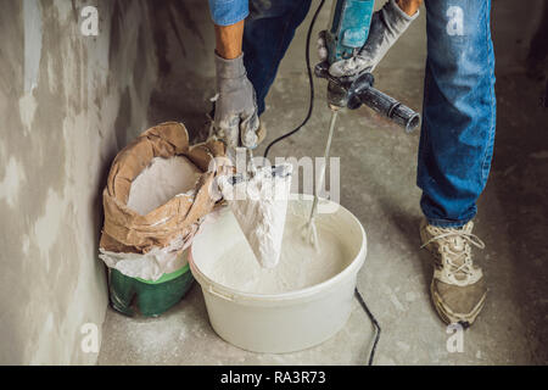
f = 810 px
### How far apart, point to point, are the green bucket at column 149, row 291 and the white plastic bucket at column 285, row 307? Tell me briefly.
roughly 1.0 feet

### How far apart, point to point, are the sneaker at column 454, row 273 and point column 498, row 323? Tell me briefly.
roughly 0.4 feet

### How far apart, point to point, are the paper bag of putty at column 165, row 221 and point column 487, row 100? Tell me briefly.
roughly 2.1 feet

